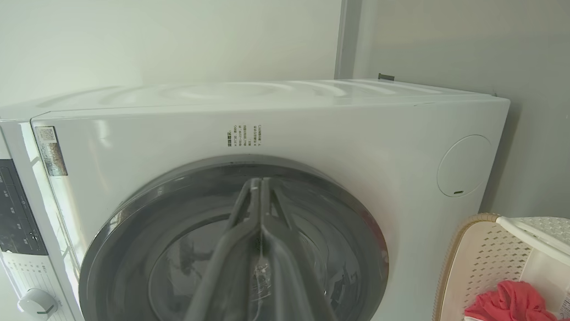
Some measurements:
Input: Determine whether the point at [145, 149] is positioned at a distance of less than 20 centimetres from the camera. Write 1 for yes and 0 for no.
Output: 0
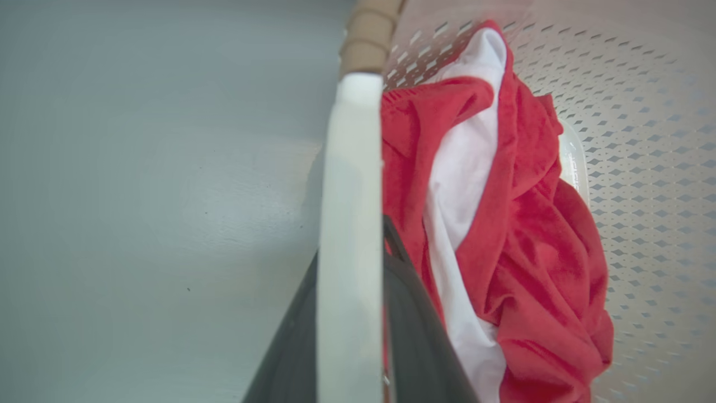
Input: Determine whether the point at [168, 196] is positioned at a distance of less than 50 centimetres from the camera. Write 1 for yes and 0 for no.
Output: 1
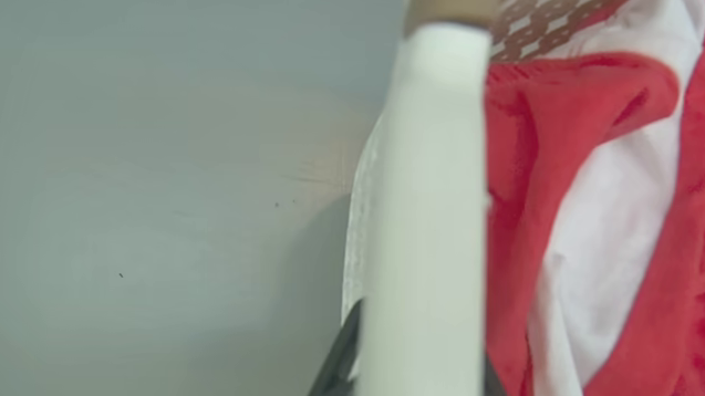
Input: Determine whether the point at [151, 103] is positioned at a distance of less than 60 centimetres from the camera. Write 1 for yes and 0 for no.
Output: 1
